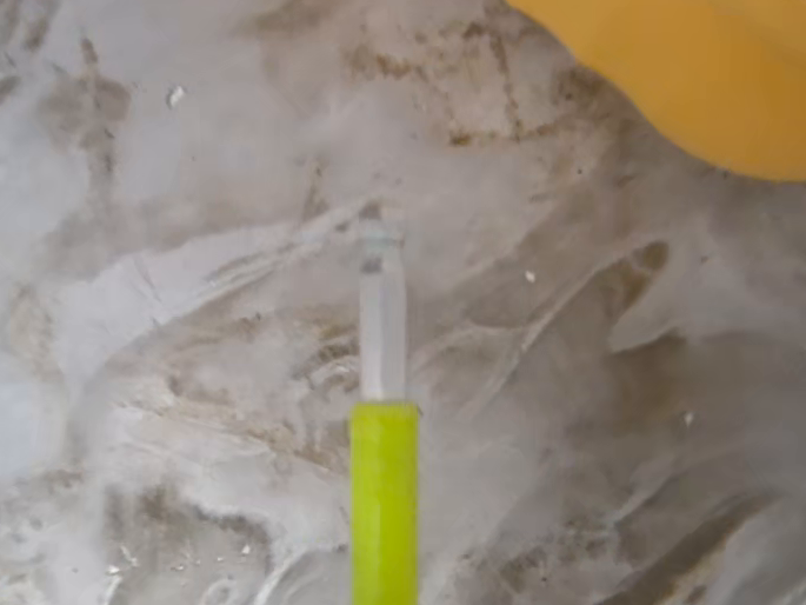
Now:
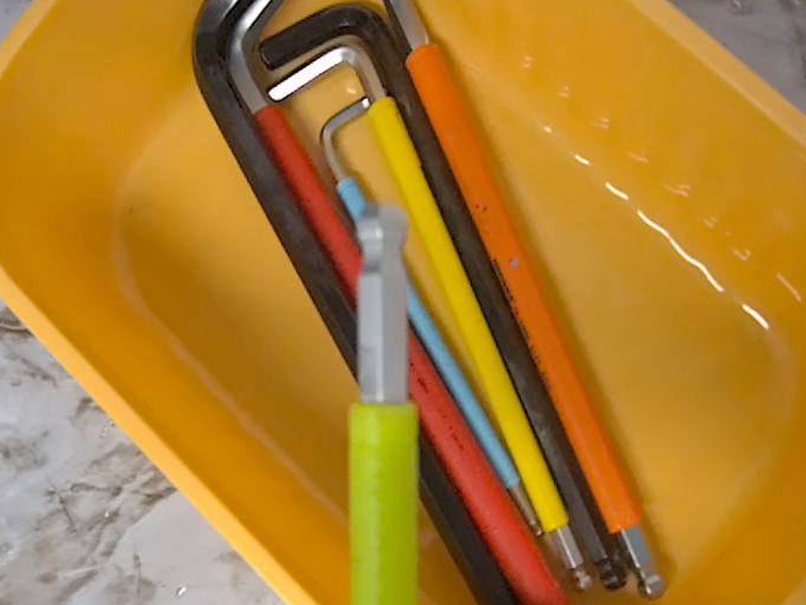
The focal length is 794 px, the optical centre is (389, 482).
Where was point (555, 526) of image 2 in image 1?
out of view
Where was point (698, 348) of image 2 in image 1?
out of view
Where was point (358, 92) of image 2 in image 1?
out of view
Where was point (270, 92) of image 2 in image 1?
out of view
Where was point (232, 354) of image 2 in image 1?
out of view
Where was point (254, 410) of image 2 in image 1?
out of view
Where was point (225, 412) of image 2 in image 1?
out of view
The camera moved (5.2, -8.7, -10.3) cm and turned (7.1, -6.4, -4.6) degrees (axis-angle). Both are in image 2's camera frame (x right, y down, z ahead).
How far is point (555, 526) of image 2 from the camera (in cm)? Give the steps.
Match in image 1: out of view, so can't triangulate
Depth by eye: about 24.3 cm
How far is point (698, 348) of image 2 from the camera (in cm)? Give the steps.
Match in image 1: out of view, so can't triangulate
Depth by eye: about 24.3 cm
